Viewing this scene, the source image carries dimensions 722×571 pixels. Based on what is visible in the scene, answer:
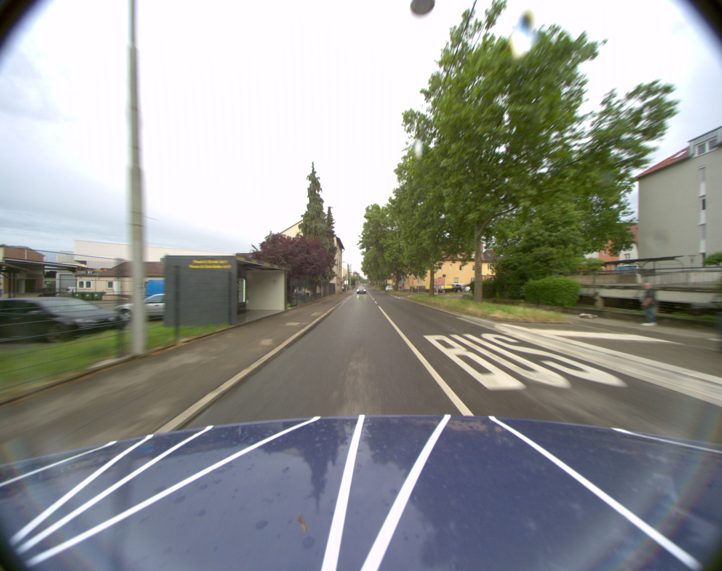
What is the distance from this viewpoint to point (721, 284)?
854 centimetres

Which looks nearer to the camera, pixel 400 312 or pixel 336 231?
pixel 400 312

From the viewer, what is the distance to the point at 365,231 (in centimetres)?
4655

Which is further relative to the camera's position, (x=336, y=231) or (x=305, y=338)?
(x=336, y=231)

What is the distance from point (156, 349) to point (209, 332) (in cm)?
231

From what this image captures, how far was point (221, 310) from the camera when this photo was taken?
8728 mm

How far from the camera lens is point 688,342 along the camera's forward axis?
7.25m

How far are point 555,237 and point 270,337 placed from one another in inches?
858

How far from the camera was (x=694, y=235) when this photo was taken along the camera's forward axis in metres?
24.2

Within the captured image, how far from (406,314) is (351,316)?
312cm

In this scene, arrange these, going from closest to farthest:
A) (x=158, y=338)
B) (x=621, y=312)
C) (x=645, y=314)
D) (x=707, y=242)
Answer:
(x=158, y=338), (x=645, y=314), (x=621, y=312), (x=707, y=242)

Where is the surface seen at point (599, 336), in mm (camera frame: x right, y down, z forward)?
(6976, 1421, 7473)

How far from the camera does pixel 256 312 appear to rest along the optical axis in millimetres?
14778

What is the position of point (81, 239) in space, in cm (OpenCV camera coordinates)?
(-6718, -1168, 6071)

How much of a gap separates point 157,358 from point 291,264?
15209 millimetres

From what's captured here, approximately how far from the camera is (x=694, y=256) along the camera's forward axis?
24.2m

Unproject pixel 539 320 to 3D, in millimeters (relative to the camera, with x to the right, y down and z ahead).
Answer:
(6599, 1188, 9439)

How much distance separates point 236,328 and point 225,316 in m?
1.13

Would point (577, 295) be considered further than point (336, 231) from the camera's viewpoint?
No

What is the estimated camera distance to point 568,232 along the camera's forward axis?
19.0 metres

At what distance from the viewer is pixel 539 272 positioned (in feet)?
59.0

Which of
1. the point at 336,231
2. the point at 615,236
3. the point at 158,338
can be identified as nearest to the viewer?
the point at 158,338

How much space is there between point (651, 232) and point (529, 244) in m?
18.3
